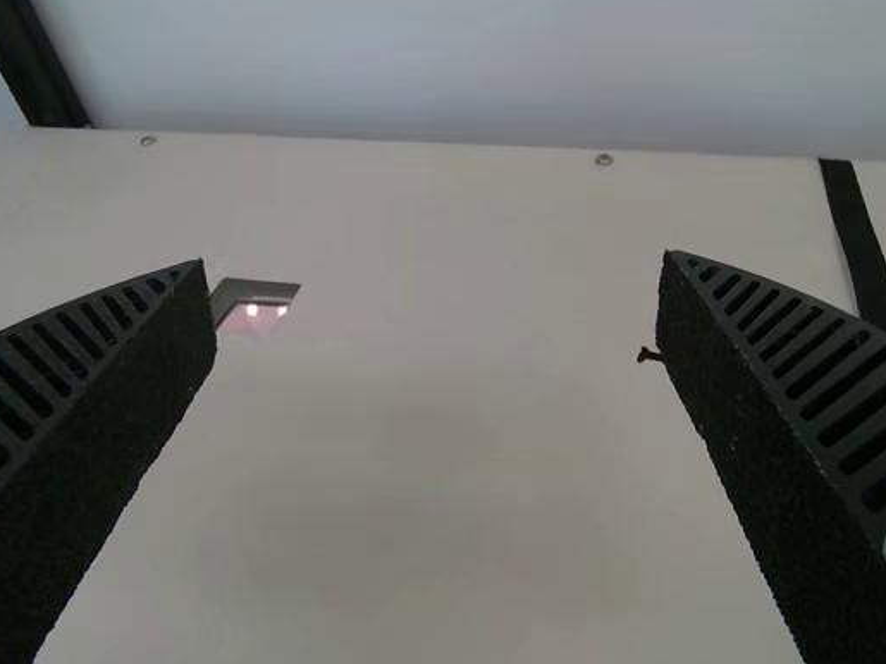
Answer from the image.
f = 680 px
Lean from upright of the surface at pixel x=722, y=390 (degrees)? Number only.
6
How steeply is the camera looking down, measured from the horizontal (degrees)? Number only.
44
